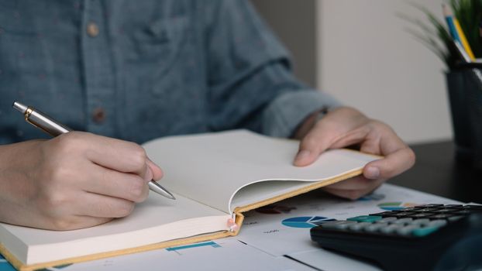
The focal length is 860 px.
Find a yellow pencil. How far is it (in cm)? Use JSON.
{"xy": [463, 39], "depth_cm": 81.6}
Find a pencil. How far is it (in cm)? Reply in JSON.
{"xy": [456, 30], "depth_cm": 80.4}
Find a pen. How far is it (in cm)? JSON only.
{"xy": [63, 129], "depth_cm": 63.7}
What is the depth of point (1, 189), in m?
0.616
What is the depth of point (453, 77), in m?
0.842
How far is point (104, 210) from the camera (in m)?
0.599
